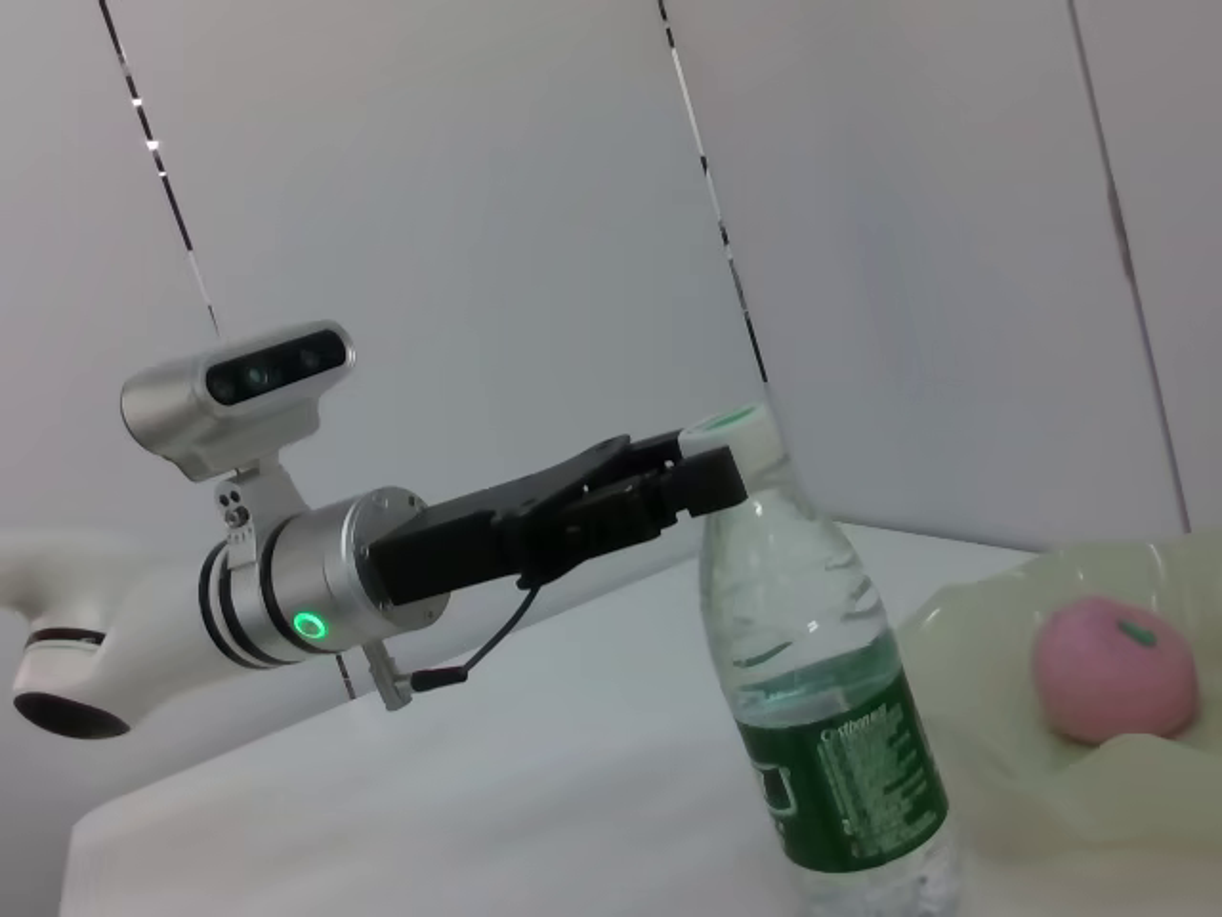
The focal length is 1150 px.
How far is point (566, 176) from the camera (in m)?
0.909
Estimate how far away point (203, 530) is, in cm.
84.2
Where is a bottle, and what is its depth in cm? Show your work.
Location: (808, 667)
Edges: (728, 701), (896, 645)
Span in pixels = √((896 − 728)² + (701 − 645)²) = 177 px
Actual span ≈ 5.9 cm
Distance = focal length × actual span ÷ span in pixels = 1150 × 5.9 ÷ 177 = 38.3 cm
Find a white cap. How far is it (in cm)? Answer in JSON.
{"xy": [749, 430], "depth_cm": 36.7}
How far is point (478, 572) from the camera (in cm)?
41.0
